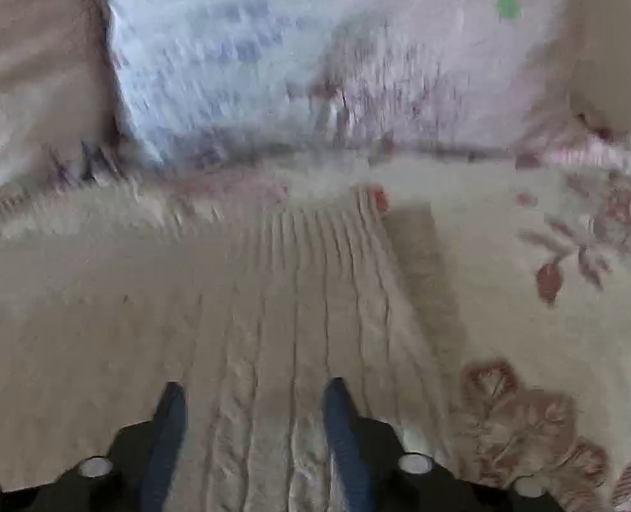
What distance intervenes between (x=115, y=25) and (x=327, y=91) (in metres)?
0.175

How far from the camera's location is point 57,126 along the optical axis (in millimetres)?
258

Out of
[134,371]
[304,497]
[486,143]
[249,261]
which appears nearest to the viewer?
[304,497]

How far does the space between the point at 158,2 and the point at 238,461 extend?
0.967ft

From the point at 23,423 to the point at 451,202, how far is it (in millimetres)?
290

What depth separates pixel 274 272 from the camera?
20.6 cm

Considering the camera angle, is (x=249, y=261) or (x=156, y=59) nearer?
(x=249, y=261)

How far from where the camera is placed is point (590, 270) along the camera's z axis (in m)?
0.219

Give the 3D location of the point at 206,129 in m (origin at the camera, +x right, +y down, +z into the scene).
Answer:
(-0.080, -0.099, 0.285)

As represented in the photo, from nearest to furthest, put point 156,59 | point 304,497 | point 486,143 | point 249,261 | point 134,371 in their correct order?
point 304,497 < point 134,371 < point 249,261 < point 156,59 < point 486,143

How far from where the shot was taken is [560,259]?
227mm

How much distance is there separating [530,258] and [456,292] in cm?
6.5

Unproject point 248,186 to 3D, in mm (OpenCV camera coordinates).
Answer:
(-49, -53, 291)

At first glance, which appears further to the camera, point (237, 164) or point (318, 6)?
point (237, 164)

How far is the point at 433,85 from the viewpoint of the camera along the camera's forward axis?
26.5 cm

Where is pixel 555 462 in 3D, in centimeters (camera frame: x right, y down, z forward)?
(11.0, 8.6, 13.4)

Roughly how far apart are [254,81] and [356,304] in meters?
0.181

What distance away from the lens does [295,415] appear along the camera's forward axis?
0.461 ft

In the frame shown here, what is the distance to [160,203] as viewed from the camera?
26.0cm

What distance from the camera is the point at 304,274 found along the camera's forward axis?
201mm

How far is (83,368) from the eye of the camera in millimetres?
158

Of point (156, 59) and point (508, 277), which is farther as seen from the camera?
point (156, 59)

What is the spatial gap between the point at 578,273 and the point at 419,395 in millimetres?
159
